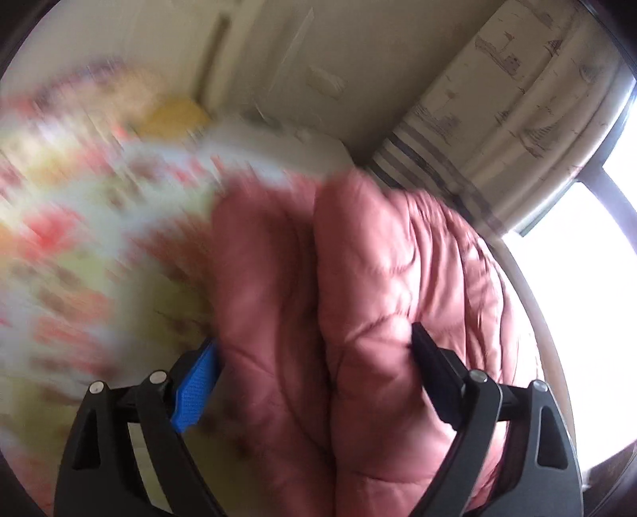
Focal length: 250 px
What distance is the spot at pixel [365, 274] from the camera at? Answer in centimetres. 10.0 centimetres
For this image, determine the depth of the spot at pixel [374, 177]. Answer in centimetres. 80.1 centimetres
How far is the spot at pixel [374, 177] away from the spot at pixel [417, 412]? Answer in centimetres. 82.3 centimetres
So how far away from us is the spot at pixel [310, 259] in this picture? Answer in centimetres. 12.4 centimetres
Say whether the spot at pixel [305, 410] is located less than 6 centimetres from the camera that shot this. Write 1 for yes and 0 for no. 0
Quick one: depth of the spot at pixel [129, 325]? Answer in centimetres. 13.2 centimetres
